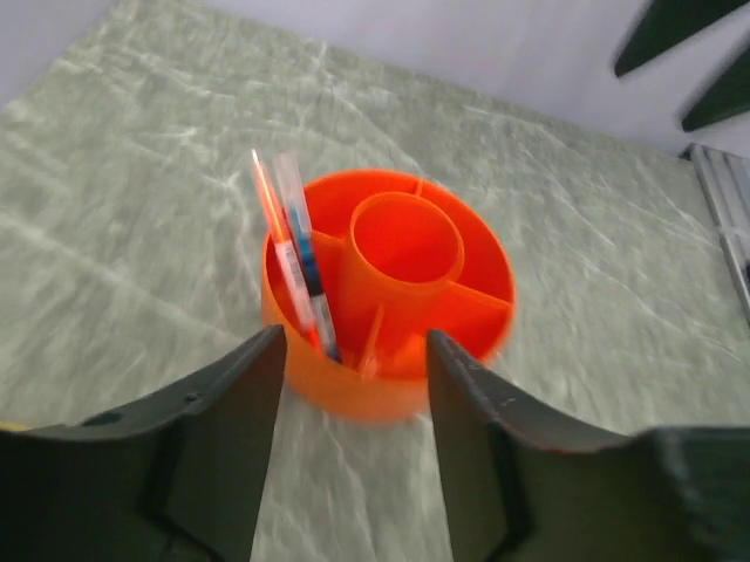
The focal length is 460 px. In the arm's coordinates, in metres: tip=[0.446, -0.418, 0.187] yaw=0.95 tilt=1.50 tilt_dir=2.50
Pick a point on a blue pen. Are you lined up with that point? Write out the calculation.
Blue pen: pixel (285, 163)
Where the gripper would land if it went straight down: (306, 467)
Offset right in the picture ≈ -0.035 m
Offset up in the picture ≈ 0.119 m
Picture right, in the arm's axes = (cos(yaw), sin(yaw)) = (cos(0.95), sin(0.95)) = (0.582, 0.813)
Picture up, in the arm's axes = (-sin(yaw), cos(yaw)) = (-0.813, 0.582)
Move = offset right * picture right + offset up * picture up = -0.035 * (0.582, 0.813) + 0.119 * (-0.813, 0.582) = (-0.117, 0.041) m
New position = tip + move = (0.446, -0.418) + (-0.117, 0.041) = (0.329, -0.377) m
Length of the move = sqrt((-0.117)^2 + 0.041^2) = 0.124 m
Lined up (within 0.02 m)? 0.124 >= 0.02, so no
